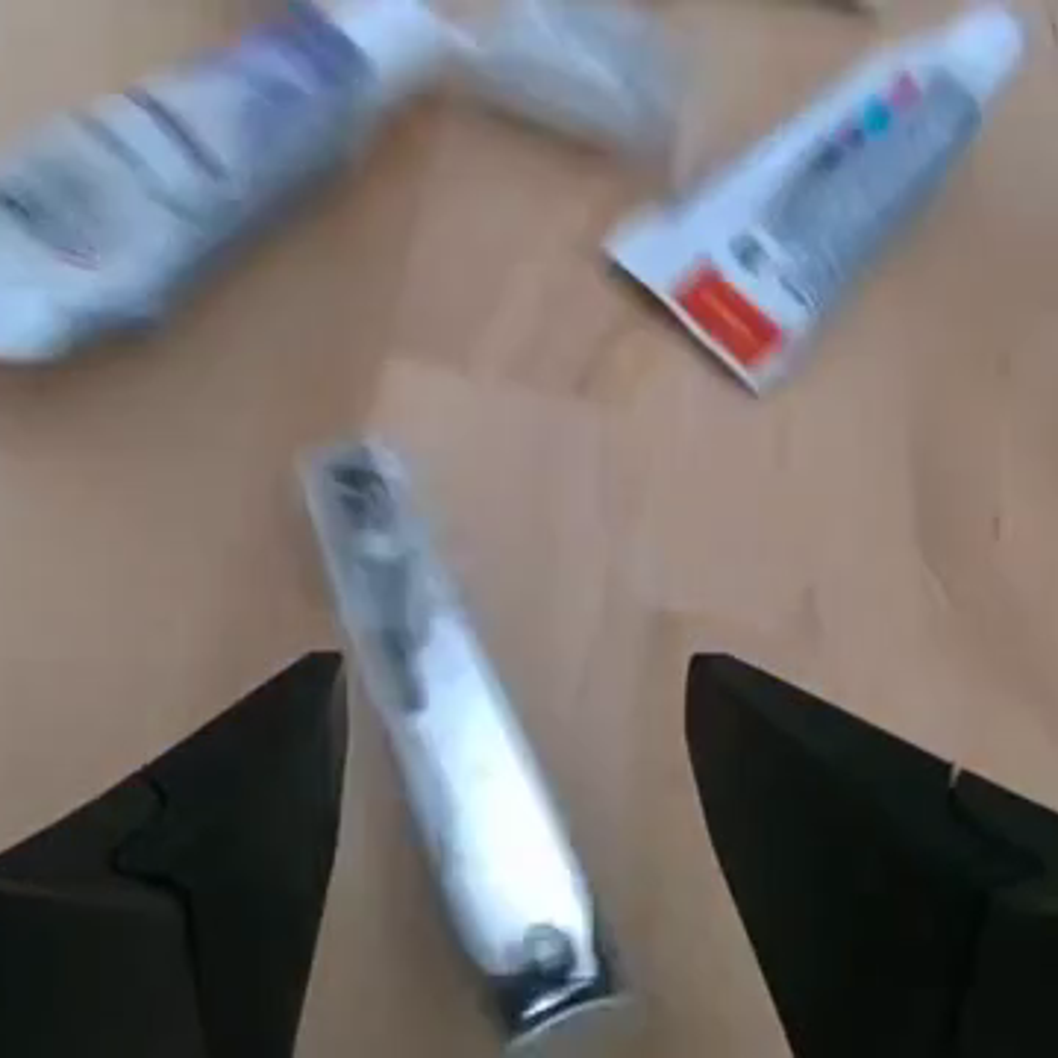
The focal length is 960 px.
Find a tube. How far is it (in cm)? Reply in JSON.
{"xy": [48, 260], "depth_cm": 13.2}
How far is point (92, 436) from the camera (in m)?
0.138
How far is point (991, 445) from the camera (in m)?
0.169
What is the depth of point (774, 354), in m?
0.167
